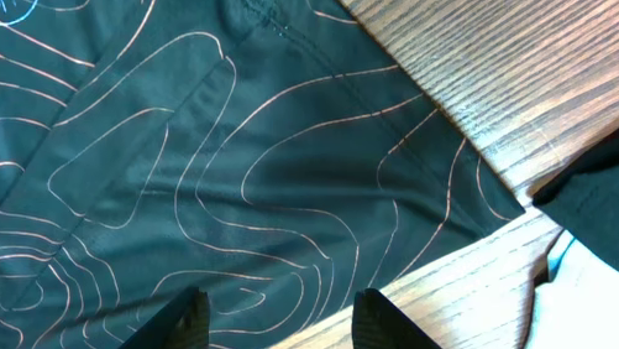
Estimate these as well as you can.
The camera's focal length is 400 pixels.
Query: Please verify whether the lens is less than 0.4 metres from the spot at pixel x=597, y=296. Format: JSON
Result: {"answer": true}
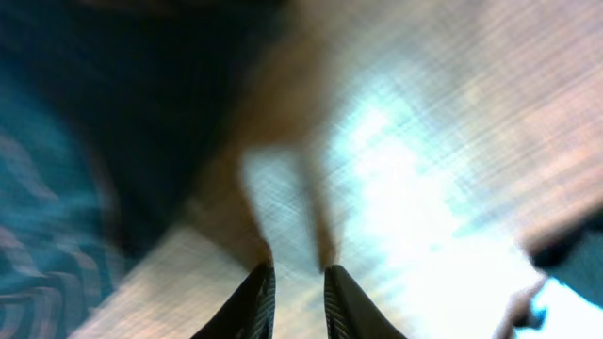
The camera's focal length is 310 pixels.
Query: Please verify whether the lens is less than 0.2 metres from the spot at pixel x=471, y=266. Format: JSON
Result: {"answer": true}
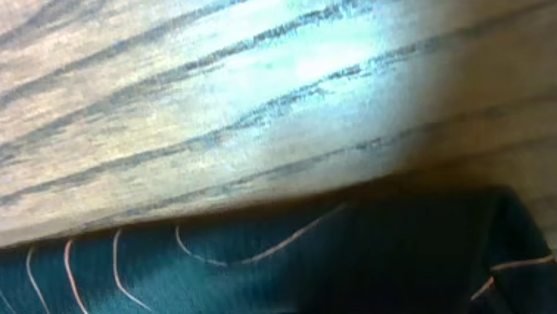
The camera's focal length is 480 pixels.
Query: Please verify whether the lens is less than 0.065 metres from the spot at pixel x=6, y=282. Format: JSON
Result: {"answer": false}
